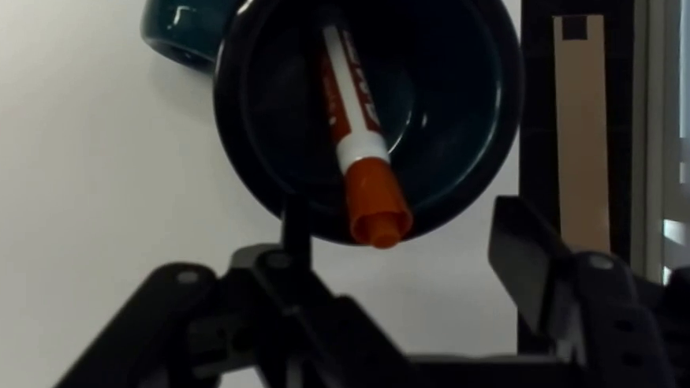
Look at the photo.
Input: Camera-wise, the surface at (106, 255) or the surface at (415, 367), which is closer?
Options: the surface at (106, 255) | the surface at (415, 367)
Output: the surface at (415, 367)
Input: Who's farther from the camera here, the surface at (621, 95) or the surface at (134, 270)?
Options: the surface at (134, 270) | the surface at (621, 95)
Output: the surface at (621, 95)
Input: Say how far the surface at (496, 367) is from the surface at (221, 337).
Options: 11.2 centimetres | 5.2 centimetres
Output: 5.2 centimetres
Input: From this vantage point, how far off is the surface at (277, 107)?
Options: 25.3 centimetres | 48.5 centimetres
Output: 25.3 centimetres
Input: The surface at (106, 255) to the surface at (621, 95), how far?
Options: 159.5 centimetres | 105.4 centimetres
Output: 105.4 centimetres
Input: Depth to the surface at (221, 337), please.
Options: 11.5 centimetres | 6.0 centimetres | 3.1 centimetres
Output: 11.5 centimetres
